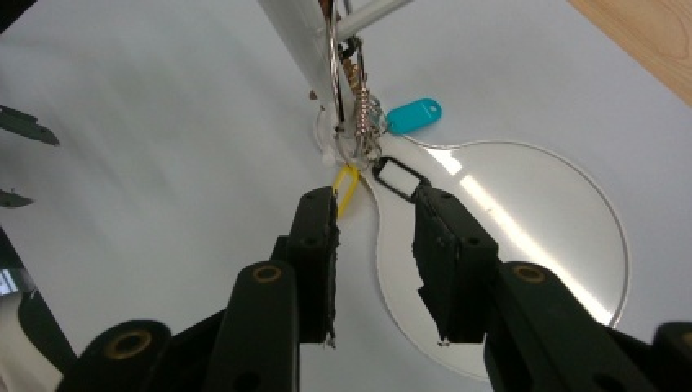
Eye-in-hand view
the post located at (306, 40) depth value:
144 mm
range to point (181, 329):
298 mm
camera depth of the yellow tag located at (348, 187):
283 mm
